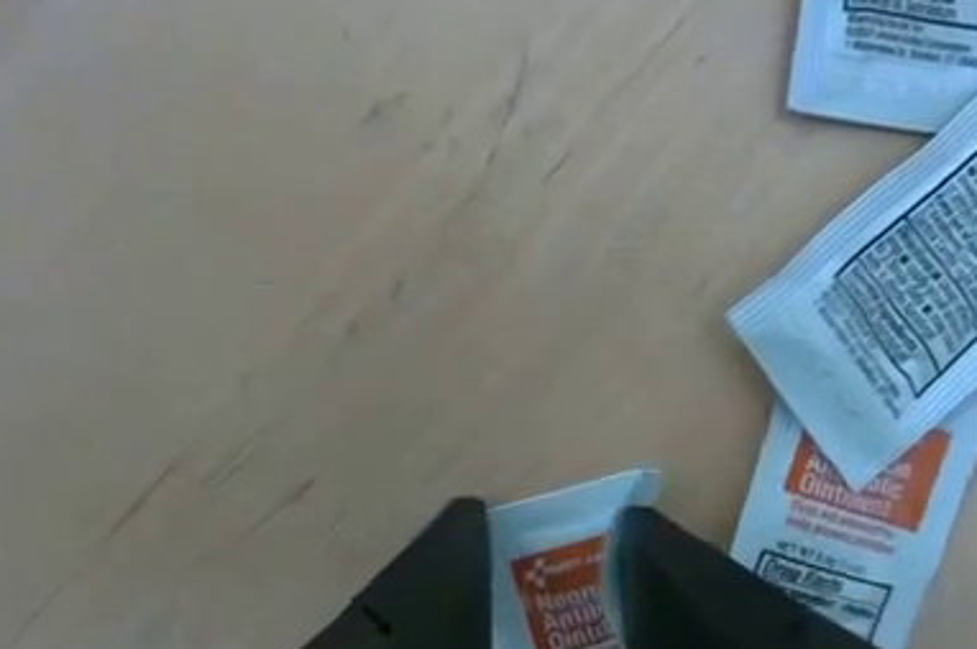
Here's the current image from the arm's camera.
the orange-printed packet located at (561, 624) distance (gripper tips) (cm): 1.2
